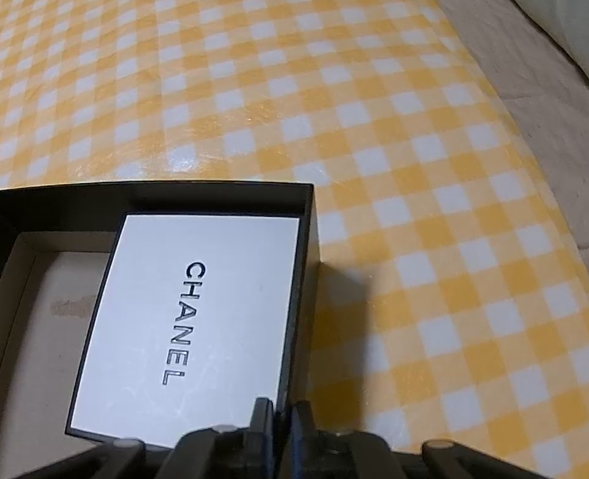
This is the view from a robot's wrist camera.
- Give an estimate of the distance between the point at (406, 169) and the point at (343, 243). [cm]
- Looks like 6.5 cm.
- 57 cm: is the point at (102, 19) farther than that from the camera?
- No
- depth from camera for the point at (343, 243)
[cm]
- Around 25.3 cm.
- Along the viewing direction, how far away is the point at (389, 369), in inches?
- Approximately 8.4 in.
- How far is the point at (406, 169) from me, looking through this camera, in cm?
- It's roughly 27.3 cm from the lens.
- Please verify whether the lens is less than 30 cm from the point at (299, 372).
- Yes
